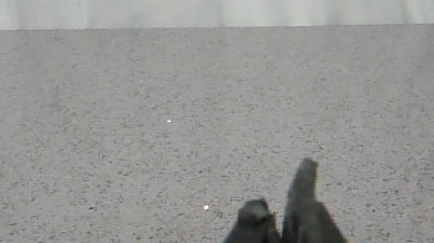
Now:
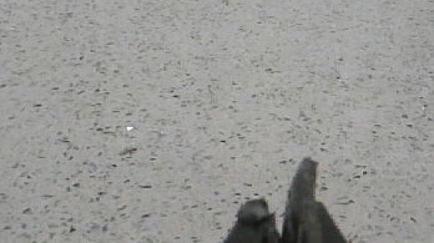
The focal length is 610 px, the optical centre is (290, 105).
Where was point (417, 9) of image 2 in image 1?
[373, 190]
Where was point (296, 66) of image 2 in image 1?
out of view
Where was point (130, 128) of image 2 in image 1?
out of view
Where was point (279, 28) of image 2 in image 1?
hidden
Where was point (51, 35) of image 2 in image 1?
out of view
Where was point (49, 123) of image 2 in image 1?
out of view
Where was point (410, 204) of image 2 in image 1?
out of view
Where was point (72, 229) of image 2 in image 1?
out of view
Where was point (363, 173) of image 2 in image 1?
out of view
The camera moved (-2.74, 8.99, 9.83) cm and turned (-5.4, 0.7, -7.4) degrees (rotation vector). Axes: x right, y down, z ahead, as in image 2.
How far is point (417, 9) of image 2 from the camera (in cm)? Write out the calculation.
Match in image 1: (373, 190)
Lens distortion: small
Without the rotation = (373, 190) rotated by (5.4, -0.7, 7.4) degrees = (357, 141)
Disparity in y = 141 − 9 = 132 px
Pixels from centre = 141 − 105 = 36 px
Depth = (focal length × move down − pixels from centre × move ahead) ÷ disparity = (610 × 8.99 − 36 × 9.83) ÷ 132 = (5483.9 − 353.88) ÷ 132 = 5130.02 ÷ 132 = 38.9 cm
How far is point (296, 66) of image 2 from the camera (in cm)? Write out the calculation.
Match in image 1: out of view, so can't triangulate
Estimated depth ≈ 30.0 cm
